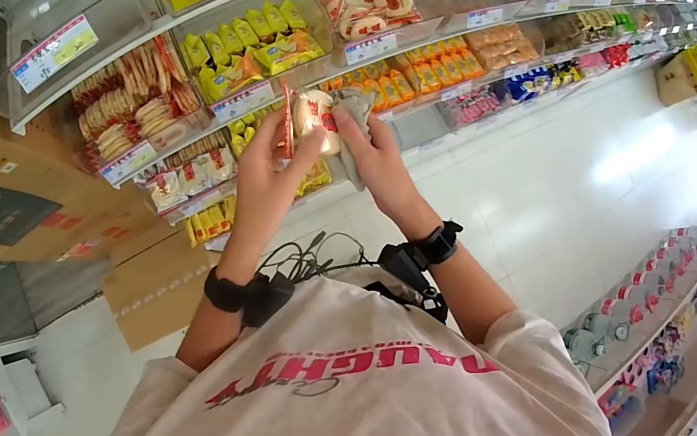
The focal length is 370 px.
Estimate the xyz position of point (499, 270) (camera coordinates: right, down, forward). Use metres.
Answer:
(0.810, 0.265, 1.868)

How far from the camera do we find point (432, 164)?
173.0 centimetres

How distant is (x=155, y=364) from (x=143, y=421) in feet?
0.436

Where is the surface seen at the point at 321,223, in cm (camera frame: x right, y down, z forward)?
(-11.4, 2.2, 160.1)

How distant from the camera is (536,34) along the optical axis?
99.6 cm

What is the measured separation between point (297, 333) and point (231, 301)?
8.2 cm

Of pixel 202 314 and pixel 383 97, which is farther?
pixel 383 97

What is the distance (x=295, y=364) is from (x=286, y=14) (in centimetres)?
63.1

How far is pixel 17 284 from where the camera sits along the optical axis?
4.727ft

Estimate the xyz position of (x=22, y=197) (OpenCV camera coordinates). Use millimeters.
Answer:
(-596, -56, 494)

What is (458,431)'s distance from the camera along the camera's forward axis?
22.1 centimetres

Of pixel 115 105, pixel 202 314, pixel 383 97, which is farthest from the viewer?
pixel 383 97

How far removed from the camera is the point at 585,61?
4.383 ft

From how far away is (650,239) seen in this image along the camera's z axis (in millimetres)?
1740

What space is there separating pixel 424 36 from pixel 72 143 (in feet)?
2.377

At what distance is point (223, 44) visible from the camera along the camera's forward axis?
2.065ft

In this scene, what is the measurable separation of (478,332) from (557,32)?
1.287 m

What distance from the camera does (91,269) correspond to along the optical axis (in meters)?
1.498

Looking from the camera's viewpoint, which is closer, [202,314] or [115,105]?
[202,314]

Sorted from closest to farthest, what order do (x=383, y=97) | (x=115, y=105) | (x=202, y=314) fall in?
(x=202, y=314), (x=115, y=105), (x=383, y=97)

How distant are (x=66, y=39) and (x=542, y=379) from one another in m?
0.588

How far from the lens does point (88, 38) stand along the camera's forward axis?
0.291 meters
